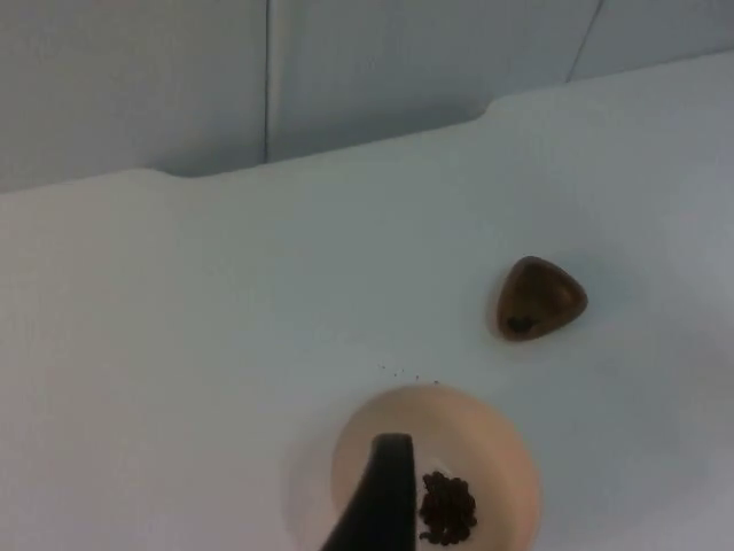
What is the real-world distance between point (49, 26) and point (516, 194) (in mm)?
472

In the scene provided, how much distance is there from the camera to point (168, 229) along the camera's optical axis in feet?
2.18

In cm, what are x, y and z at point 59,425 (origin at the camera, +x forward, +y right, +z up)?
(53.4, -23.5, -10.3)

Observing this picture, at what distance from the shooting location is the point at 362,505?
0.09 m

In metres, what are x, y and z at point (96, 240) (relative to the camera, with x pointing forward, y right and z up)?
(0.646, -0.250, 0.044)

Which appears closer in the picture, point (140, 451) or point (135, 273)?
point (140, 451)

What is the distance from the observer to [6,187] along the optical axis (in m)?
0.65

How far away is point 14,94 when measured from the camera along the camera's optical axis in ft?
1.90

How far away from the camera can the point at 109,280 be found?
0.62 m

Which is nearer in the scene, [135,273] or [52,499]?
[52,499]

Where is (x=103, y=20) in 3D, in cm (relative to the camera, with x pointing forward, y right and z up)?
(56.4, -21.2, 21.3)

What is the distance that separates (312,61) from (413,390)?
354 mm

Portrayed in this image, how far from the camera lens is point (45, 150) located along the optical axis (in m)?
0.64

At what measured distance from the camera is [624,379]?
63.4 centimetres

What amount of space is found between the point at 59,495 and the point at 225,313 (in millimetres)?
192

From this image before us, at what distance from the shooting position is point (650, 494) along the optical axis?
0.57 metres

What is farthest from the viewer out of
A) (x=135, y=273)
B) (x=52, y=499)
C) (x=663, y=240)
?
(x=663, y=240)

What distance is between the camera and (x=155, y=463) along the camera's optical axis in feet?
1.73

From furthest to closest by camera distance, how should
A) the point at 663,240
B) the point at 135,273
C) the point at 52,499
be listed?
the point at 663,240, the point at 135,273, the point at 52,499

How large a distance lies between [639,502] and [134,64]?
552mm

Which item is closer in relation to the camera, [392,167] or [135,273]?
[135,273]

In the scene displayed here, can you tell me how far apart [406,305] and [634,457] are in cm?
23.2

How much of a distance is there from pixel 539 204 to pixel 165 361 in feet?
1.39
